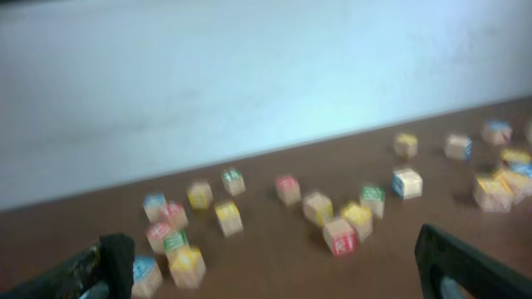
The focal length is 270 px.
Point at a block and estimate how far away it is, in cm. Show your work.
Location: (317, 202)
Edge pixels: (307, 218), (328, 197)
Size in pixels = √((328 - 307)² + (218 - 197)²) = 30 px
Actual size ≈ 4.4 cm
Depth = focal length · actual size / size in pixels = 270 · 4.4 / 30 = 39.6 cm
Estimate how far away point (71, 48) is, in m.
0.51
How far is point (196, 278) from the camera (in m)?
0.33
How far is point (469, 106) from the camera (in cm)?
71.9
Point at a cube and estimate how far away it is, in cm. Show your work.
Location: (338, 232)
Edge pixels: (332, 220), (348, 252)
Size in pixels = √((348 - 332)² + (252 - 220)²) = 36 px
Actual size ≈ 4.5 cm
Depth = focal length · actual size / size in pixels = 270 · 4.5 / 36 = 33.8 cm
